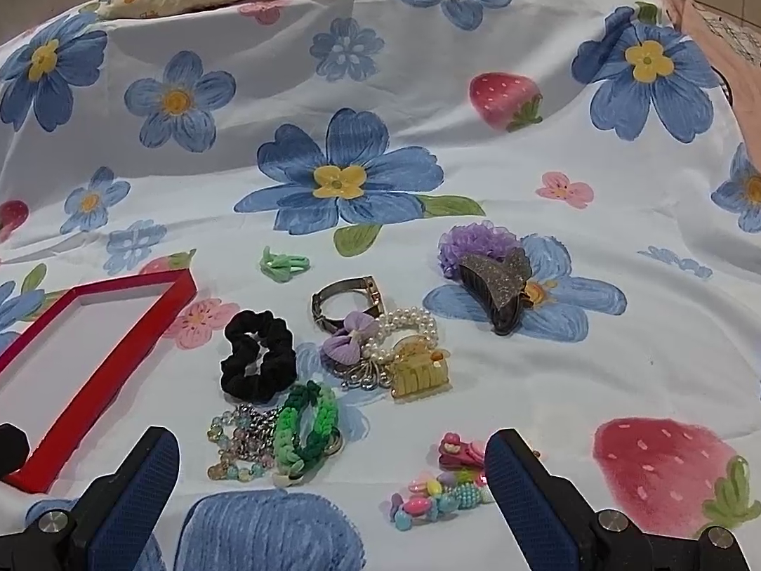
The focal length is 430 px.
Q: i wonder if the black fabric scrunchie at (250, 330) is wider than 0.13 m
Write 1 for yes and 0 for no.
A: 0
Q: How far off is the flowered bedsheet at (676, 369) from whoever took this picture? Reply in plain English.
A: 0.244 m.
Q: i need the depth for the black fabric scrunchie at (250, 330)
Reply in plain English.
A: About 0.351 m.
